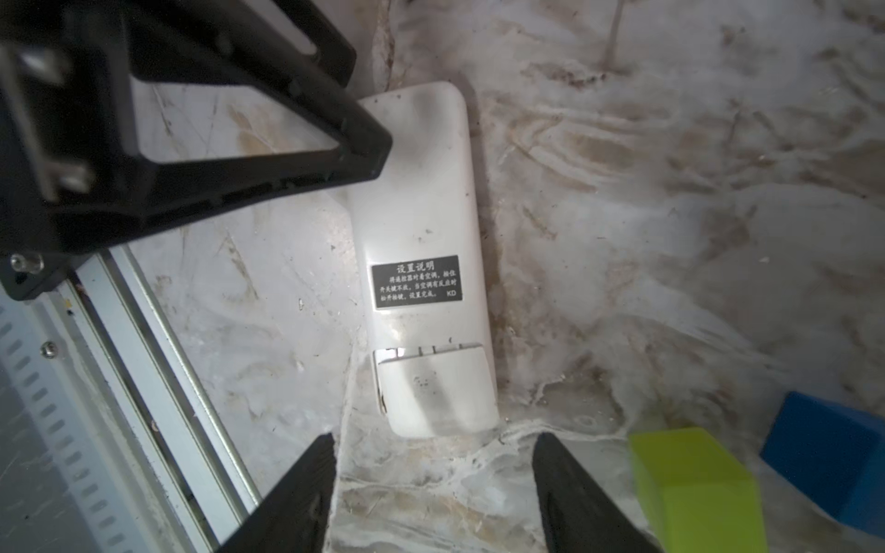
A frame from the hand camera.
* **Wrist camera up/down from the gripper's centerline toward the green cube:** down
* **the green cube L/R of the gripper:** right
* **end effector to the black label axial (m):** 0.05
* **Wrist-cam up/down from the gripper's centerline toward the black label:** up
